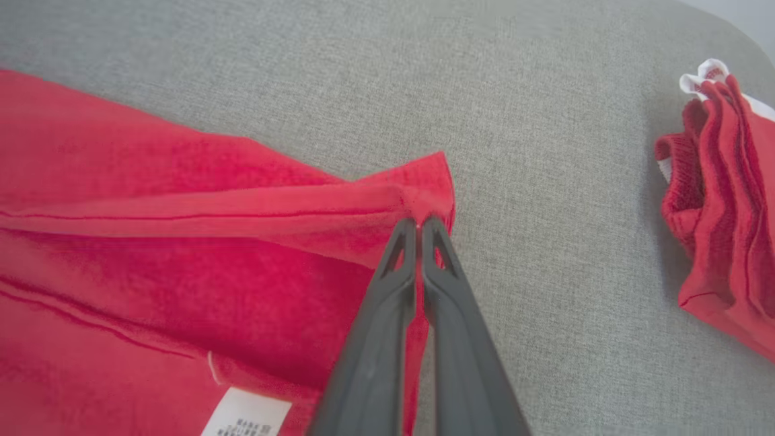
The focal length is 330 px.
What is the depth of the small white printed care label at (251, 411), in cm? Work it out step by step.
Real size ≈ 2.6 cm
Endpoints: (214, 411), (288, 411)
Size in pixels = 288 - 214 = 74 px
Depth = focal length · real size / size in pixels = 330 · 2.6 / 74 = 11.6 cm
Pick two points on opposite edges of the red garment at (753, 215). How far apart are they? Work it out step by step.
Real size ≈ 15.1 cm
Endpoints: (735, 78), (773, 362)
Size in pixels = √((773 - 735)² + (362 - 78)²) = 287 px
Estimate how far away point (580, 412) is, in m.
0.16
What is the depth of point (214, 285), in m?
0.15
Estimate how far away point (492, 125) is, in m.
0.20
